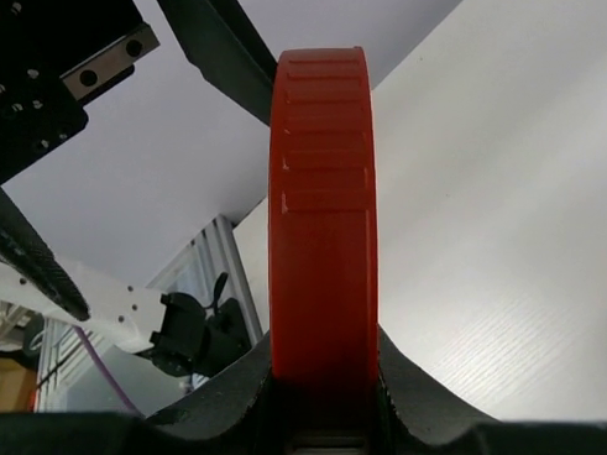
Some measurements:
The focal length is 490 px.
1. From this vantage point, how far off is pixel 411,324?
50.0 centimetres.
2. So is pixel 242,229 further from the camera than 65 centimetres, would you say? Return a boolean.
True
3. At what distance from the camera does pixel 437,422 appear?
7.0 centimetres.
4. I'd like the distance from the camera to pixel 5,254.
12.0 centimetres.
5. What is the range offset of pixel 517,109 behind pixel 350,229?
45.3 centimetres.
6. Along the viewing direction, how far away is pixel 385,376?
9.3 centimetres.
